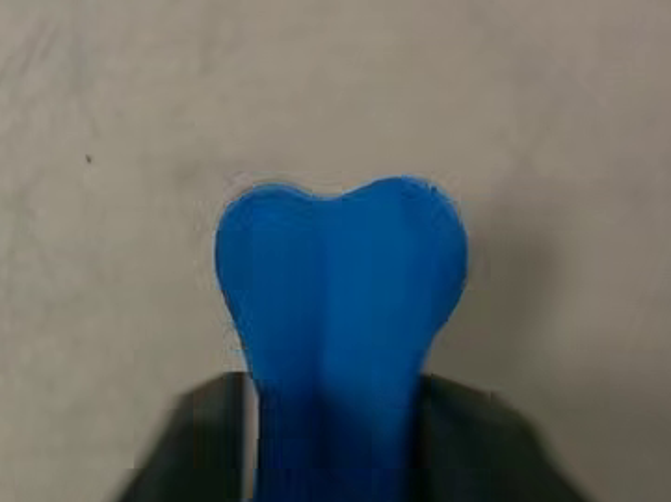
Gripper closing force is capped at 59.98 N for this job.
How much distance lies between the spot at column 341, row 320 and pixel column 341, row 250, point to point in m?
about 0.01 metres
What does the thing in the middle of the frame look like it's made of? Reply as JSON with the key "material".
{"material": "plastic or rubber"}
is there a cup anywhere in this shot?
No, no cup in view.
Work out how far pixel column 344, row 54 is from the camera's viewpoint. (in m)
about 0.15 metres
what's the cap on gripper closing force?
59.98 N
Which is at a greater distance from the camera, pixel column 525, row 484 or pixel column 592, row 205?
pixel column 592, row 205
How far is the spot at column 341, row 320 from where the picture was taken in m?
about 0.09 metres
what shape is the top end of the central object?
Two rounded lobes with a shallow dip between
